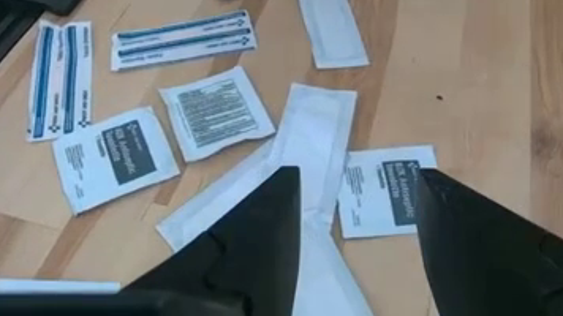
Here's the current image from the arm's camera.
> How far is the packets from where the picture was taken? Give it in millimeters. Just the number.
293
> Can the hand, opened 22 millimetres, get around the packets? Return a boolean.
false
